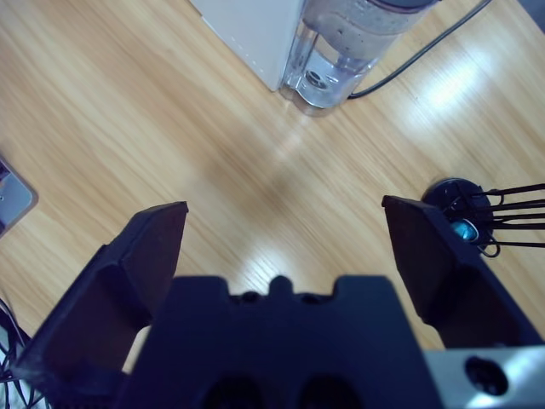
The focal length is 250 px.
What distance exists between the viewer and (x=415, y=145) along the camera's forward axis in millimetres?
335

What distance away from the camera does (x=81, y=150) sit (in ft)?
0.893

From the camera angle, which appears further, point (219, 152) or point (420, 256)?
point (219, 152)

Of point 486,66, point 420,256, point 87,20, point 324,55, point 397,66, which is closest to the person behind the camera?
point 420,256

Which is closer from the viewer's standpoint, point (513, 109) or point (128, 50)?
point (128, 50)

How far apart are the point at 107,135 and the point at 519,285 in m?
0.567

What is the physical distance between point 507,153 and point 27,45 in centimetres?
62.5

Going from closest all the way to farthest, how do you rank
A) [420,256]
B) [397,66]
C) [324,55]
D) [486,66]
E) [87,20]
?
[420,256] < [324,55] < [87,20] < [397,66] < [486,66]

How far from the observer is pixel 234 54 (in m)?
0.303

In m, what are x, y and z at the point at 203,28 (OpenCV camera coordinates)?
(-0.090, -0.224, 0.299)

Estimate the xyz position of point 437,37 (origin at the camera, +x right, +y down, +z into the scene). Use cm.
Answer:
(22.1, -25.1, 34.7)

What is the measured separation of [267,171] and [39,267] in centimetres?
26.4

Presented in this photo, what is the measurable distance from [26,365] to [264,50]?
286mm

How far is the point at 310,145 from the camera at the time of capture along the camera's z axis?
1.026 feet

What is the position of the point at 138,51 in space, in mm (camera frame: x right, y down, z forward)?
(-162, -189, 286)

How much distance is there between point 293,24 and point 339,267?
0.250 metres

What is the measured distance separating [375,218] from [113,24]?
387 mm

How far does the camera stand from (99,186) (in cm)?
27.3

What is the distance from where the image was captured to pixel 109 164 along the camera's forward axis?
0.276 m

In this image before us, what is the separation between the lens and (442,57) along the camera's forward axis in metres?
0.348

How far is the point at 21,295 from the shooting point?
256 millimetres

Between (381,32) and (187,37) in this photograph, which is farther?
(187,37)

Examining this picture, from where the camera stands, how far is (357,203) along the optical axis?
319 mm
